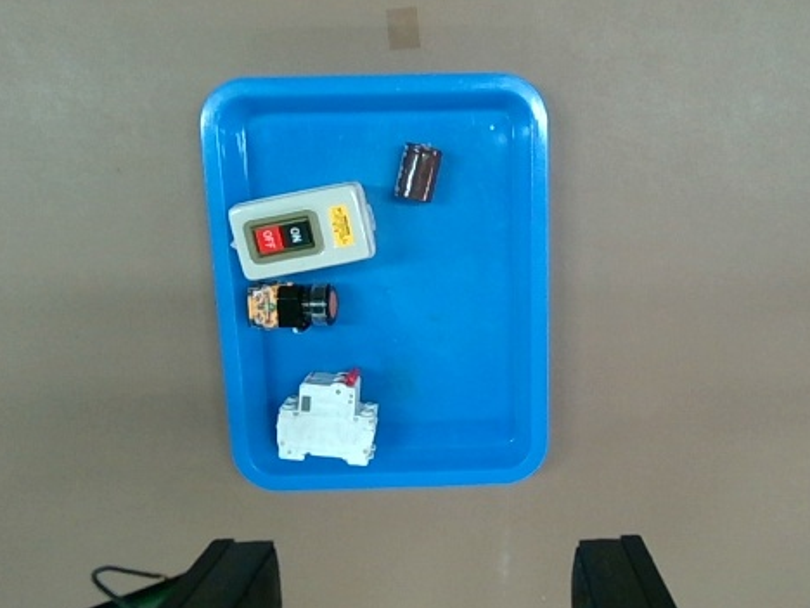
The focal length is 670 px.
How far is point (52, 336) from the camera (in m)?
0.560
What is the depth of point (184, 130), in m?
0.529
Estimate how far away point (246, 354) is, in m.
0.546
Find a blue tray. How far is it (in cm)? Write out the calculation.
Position in the image: (442, 323)
Opposite edges: (373, 77), (381, 486)
Span in pixels = √((381 - 373)² + (486 - 77)²) = 409 px
True span ≈ 32.9 cm
Depth = focal length × true span / span in pixels = 670 × 32.9 / 409 = 53.9 cm
